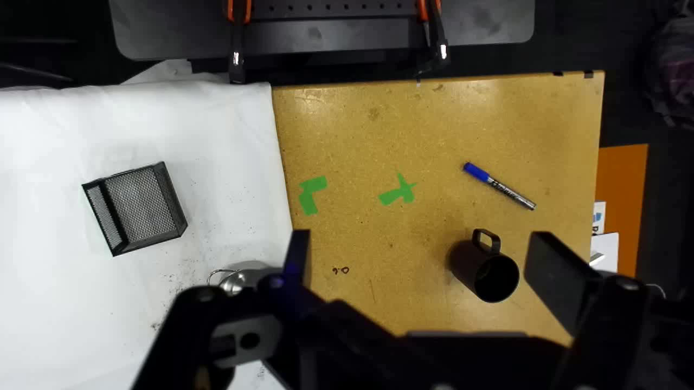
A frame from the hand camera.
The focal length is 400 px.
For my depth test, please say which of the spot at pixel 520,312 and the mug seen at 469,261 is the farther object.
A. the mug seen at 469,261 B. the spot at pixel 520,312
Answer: B
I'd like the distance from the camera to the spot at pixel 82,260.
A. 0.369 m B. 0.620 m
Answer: B
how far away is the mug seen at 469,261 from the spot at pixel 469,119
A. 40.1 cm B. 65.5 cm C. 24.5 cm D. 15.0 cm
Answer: C
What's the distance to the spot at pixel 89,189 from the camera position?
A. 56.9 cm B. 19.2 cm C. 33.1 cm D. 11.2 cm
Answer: A
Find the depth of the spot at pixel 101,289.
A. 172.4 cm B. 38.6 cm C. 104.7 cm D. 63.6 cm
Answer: D
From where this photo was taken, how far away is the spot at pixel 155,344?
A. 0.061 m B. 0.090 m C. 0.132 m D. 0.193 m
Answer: B
